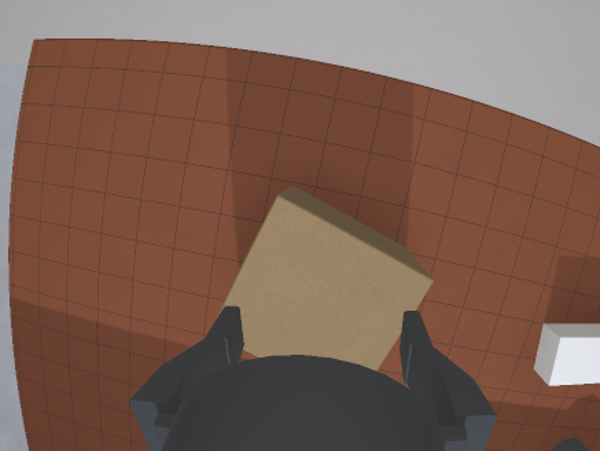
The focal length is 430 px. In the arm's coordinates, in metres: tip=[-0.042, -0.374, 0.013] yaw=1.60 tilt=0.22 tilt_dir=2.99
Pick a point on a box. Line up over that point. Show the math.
Box: pixel (324, 285)
Where the gripper would land: (323, 291)
Error right in the image ≈ 0.001 m
Error up in the image ≈ 0.003 m
Image right, in the arm's axes = (cos(yaw), sin(yaw)) = (cos(1.60), sin(1.60)) = (-0.029, 1.000)
Image up, in the arm's axes = (-sin(yaw), cos(yaw)) = (-1.000, -0.029)
Move = error right × image right + error up × image up = 0.001 × (-0.029, 1.000) + 0.003 × (-1.000, -0.029) = (-0.003, 0.001) m
New position = tip + move = (-0.042, -0.374) + (-0.003, 0.001) = (-0.045, -0.373) m
Length of the move = √((-0.003)² + 0.001²) = 0.003 m
Lined up already (within 0.02 m)? 0.003 < 0.02, so yes
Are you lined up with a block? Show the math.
Block: pixel (593, 354)
Where the gripper would land: (323, 291)
Error right in the image ≈ 0.225 m
Error up in the image ≈ -0.072 m
Image right, in the arm's axes = (cos(yaw), sin(yaw)) = (cos(1.60), sin(1.60)) = (-0.029, 1.000)
Image up, in the arm's axes = (-sin(yaw), cos(yaw)) = (-1.000, -0.029)
Move = error right × image right + error up × image up = 0.225 × (-0.029, 1.000) + (-0.072) × (-1.000, -0.029) = (0.065, 0.227) m
New position = tip + move = (-0.042, -0.374) + (0.065, 0.227) = (0.023, -0.147) m
Length of the move = √(0.065² + 0.227²) = 0.236 m
Lined up (within 0.02 m)? 0.236 ≥ 0.02, so no
